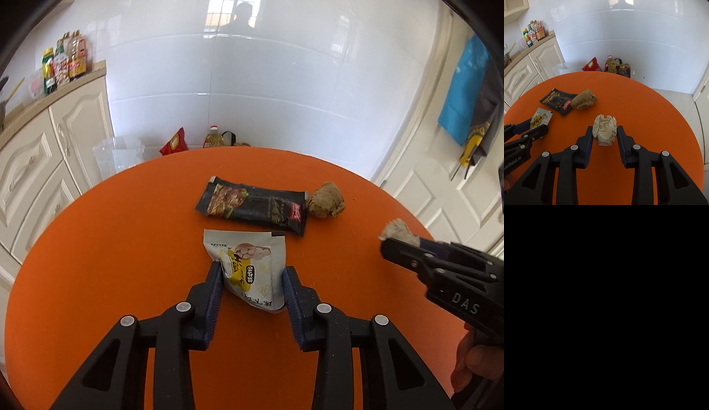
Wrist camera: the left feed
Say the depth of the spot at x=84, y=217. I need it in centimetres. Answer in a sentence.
In this image, the depth of the spot at x=84, y=217 is roughly 15.4 centimetres.
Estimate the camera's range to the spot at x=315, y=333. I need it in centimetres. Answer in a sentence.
The camera is separated from the spot at x=315, y=333 by 7.5 centimetres.
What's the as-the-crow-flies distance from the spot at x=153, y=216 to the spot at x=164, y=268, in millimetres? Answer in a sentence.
Going straight from the spot at x=153, y=216 to the spot at x=164, y=268 covers 55 millimetres.
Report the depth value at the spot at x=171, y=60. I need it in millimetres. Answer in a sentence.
The camera sees the spot at x=171, y=60 at a depth of 540 millimetres.
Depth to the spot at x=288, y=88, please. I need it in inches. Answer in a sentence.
The camera sees the spot at x=288, y=88 at a depth of 26.9 inches.
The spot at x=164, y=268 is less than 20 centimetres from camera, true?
yes
